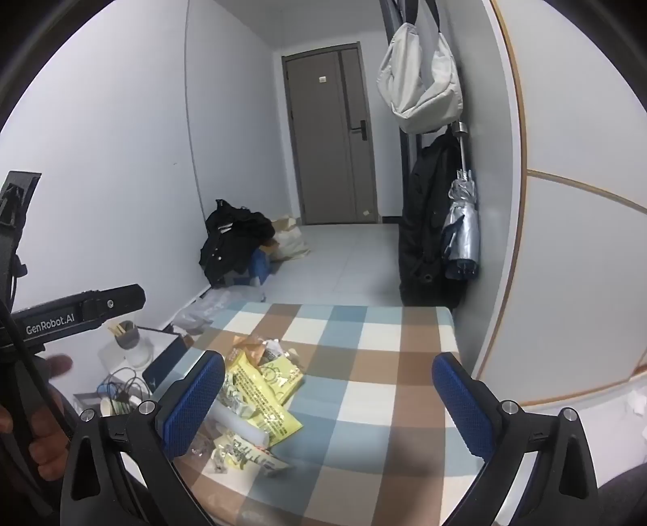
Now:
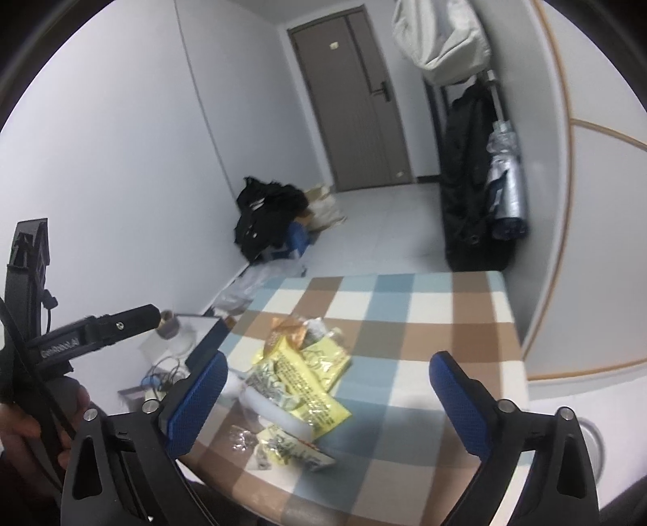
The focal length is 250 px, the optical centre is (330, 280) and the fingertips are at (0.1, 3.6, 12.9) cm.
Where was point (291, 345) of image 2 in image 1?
[250, 361]
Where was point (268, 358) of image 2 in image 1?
[228, 370]
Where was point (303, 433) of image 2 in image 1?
[259, 440]
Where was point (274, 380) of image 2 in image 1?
[232, 390]
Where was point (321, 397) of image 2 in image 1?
[275, 409]
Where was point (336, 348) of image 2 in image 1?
[291, 366]
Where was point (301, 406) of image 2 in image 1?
[257, 415]
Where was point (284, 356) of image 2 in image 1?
[243, 370]
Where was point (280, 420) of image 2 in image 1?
[238, 427]
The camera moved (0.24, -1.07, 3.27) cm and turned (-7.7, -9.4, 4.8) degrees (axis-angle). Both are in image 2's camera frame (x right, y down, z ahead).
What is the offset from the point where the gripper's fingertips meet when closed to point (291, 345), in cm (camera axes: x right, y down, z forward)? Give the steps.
Match in image 1: (250, 361)
Lens distortion: too large to triangulate
Depth by eye ≈ 29.6 cm
Right of the camera ≈ -4.7 cm
Down from the camera ≈ 7.9 cm
From the fingertips = (right, down, depth) - fingertips = (-4.7, 7.9, 29.6) - (0.1, 3.6, 12.9) = (-4.8, 4.3, 16.7) cm
Would the fingertips close on that exact spot? no
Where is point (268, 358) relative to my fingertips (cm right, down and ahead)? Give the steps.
Match in image 1: (228, 370)
Lens distortion: too large to triangulate
Depth by eye ≈ 28.4 cm
Right of the camera ≈ -7.4 cm
Down from the camera ≈ 9.3 cm
From the fingertips = (right, down, depth) - fingertips = (-7.4, 9.3, 28.4) - (0.1, 3.6, 12.9) = (-7.5, 5.7, 15.5) cm
Would the fingertips close on that exact spot? no
